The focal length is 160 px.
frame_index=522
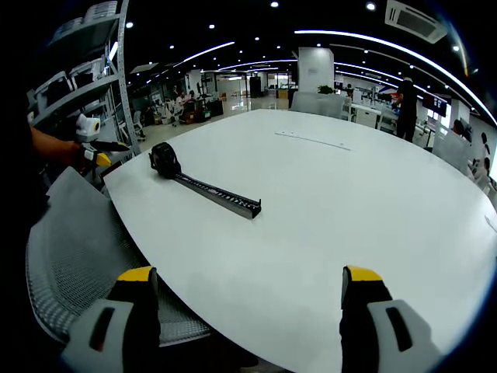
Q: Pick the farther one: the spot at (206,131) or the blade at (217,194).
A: The more distant is the spot at (206,131).
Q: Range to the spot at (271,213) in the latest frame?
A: Depth: 0.268m.
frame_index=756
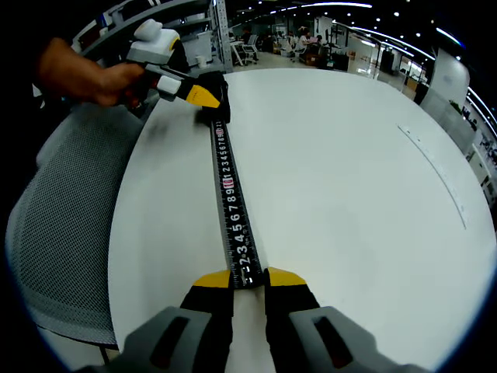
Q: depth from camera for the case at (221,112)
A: Roughly 0.242m.
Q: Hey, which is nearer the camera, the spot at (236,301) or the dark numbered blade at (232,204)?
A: Pretty sure it's the spot at (236,301).
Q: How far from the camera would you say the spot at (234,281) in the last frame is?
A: It's about 0.104m away.
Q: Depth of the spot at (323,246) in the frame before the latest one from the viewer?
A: Estimated at 0.207m.
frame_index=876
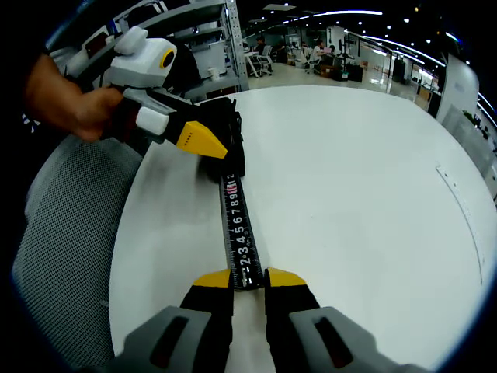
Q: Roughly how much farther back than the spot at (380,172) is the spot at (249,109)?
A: Just about 0.160m.
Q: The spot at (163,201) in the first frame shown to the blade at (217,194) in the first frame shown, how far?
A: Somewhere around 0.124m.
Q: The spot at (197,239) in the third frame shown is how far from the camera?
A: I'd estimate 0.157m.
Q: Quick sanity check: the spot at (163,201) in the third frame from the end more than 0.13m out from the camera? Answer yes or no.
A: yes
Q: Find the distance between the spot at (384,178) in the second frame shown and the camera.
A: Roughly 0.171m.
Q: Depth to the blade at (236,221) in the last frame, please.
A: The camera is 0.140m from the blade at (236,221) in the last frame.
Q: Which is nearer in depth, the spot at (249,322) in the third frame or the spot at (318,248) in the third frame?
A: The spot at (249,322) in the third frame is nearer.
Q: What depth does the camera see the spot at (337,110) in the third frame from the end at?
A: Roughly 1.081m from the viewpoint.
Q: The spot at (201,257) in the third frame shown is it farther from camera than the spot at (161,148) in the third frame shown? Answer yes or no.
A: no
